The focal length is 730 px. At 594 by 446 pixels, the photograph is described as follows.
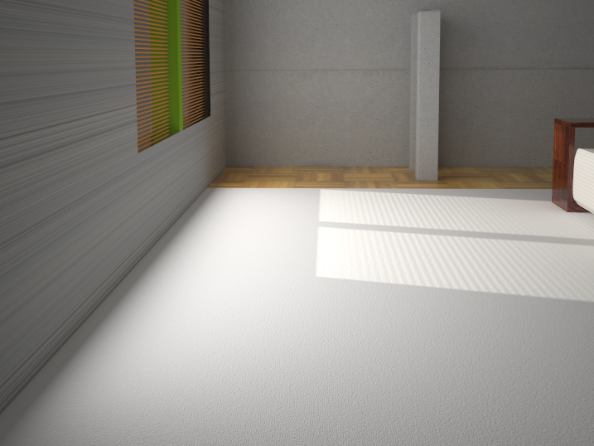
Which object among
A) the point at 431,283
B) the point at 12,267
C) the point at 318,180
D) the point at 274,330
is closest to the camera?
the point at 12,267

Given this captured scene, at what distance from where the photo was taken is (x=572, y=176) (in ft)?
19.1

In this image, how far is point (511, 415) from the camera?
105 inches

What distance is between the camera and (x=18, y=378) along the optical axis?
9.19ft

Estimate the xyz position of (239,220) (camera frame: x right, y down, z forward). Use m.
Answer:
(-0.44, -0.02, 5.64)

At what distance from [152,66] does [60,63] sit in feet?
8.24

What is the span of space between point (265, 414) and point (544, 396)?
3.37 ft

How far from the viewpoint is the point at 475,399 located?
109 inches

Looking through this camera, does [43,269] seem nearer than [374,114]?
Yes

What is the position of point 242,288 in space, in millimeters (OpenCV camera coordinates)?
(-296, 351, 4021)

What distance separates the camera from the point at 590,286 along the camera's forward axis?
13.3ft

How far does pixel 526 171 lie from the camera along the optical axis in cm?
791

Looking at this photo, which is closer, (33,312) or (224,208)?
(33,312)

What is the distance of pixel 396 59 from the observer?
26.2 feet

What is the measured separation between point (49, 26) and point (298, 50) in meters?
5.30

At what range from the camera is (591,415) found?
266cm

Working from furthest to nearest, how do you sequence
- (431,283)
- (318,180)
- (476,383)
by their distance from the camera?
(318,180) > (431,283) > (476,383)

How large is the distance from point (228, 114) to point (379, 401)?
586 cm

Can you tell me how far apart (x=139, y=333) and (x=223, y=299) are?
1.88 feet

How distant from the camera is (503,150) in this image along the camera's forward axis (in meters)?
8.17

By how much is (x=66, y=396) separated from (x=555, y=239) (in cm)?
347

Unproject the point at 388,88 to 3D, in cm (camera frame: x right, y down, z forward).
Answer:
(102, -150, 807)
